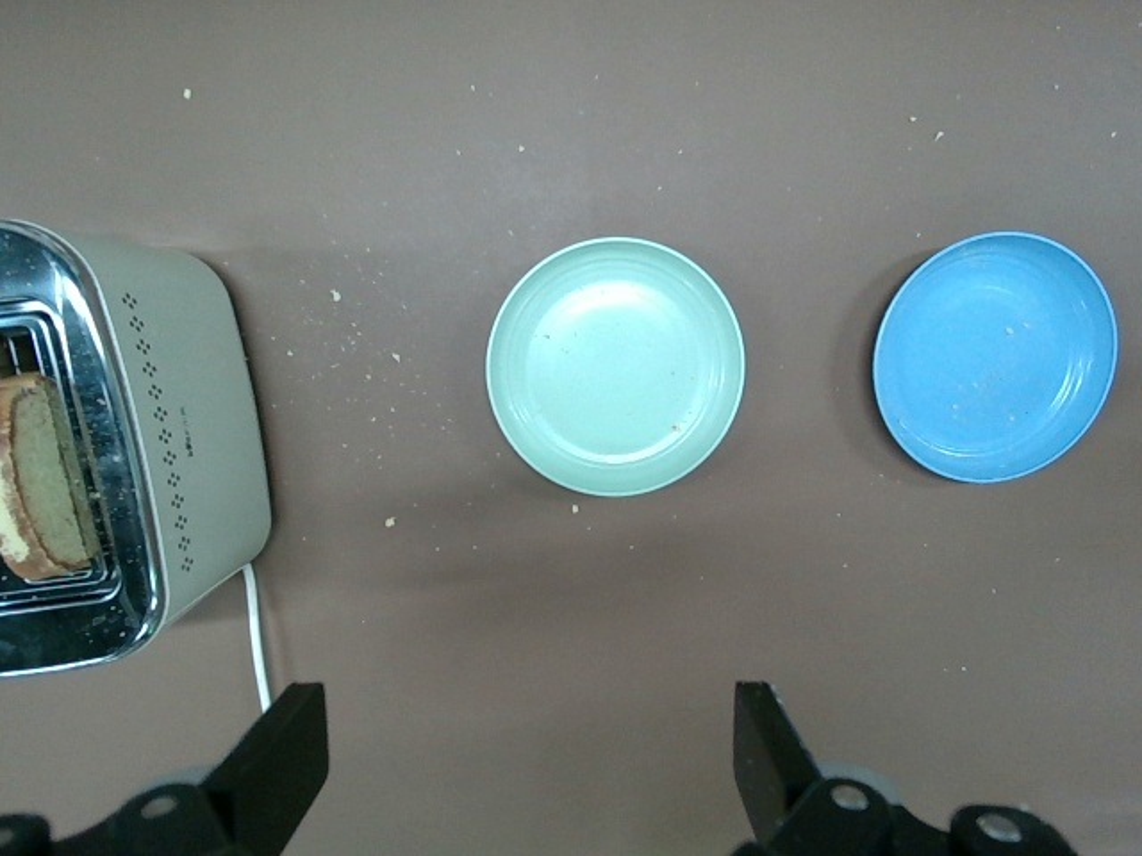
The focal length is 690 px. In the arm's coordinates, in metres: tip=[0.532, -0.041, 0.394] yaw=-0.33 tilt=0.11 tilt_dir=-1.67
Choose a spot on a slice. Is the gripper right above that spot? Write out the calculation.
Slice: pixel (45, 526)
Spot straight below the gripper: (551, 419)
Error right in the picture ~ -0.251 m
Error up in the picture ~ -0.012 m
Picture right, in the arm's axes = (cos(yaw), sin(yaw)) = (cos(-0.33), sin(-0.33)) = (0.946, -0.324)
Picture up, in the arm's axes = (-sin(yaw), cos(yaw)) = (0.324, 0.946)
Move = error right * picture right + error up * picture up = -0.251 * (0.946, -0.324) + (-0.012) * (0.324, 0.946) = (-0.241, 0.070) m
Target = tip + move = (0.532, -0.041) + (-0.241, 0.070) = (0.291, 0.029) m
Distance to move = sqrt((-0.241)**2 + 0.070**2) = 0.251 m
Lined up (within 0.02 m)? 0.251 >= 0.02, so no
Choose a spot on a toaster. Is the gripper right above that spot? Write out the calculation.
Toaster: pixel (125, 321)
Spot straight below the gripper: (551, 419)
Error right in the picture ~ -0.233 m
Error up in the picture ~ 0.087 m
Picture right, in the arm's axes = (cos(yaw), sin(yaw)) = (cos(-0.33), sin(-0.33)) = (0.946, -0.324)
Picture up, in the arm's axes = (-sin(yaw), cos(yaw)) = (0.324, 0.946)
Move = error right * picture right + error up * picture up = -0.233 * (0.946, -0.324) + 0.087 * (0.324, 0.946) = (-0.192, 0.158) m
Target = tip + move = (0.532, -0.041) + (-0.192, 0.158) = (0.340, 0.117) m
Distance to move = sqrt((-0.192)**2 + 0.158**2) = 0.249 m
Lined up (within 0.02 m)? 0.249 >= 0.02, so no
